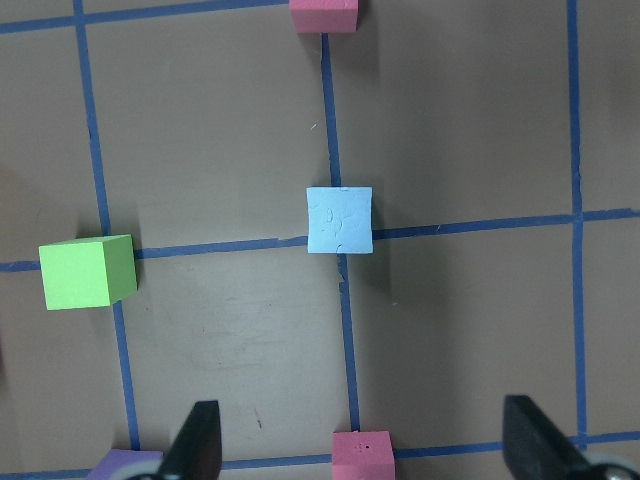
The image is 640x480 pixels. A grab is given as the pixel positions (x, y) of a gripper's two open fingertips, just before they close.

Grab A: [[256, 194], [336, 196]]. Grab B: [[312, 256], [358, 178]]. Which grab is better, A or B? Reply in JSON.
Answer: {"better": "B", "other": "finger_hits_object"}

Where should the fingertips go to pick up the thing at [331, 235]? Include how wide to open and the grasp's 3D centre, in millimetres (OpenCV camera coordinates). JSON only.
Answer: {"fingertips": [[299, 219], [379, 218]], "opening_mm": 76, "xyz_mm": [16, -22, 444]}

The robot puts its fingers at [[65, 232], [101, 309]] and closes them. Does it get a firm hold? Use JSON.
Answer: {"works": true}

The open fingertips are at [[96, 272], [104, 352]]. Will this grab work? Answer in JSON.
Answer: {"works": false, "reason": "finger_hits_object"}

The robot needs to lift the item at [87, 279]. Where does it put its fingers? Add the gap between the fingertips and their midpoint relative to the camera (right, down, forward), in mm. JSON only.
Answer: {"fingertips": [[86, 230], [102, 310]], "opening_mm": 80, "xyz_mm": [-223, 28, 454]}

